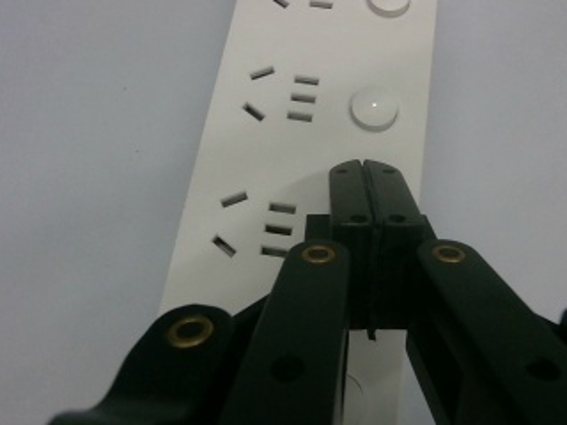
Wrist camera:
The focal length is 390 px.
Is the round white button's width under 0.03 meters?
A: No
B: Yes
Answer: B
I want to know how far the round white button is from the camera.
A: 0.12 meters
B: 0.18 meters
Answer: A
